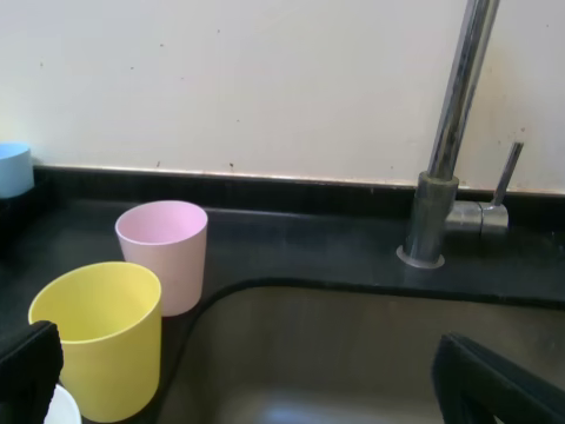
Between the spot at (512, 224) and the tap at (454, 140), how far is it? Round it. About 0.20 metres
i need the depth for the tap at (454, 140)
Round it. About 0.36 metres
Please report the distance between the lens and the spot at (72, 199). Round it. About 0.52 metres
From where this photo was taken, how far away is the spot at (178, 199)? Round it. About 0.51 metres
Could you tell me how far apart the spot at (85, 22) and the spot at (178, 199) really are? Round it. About 0.23 metres
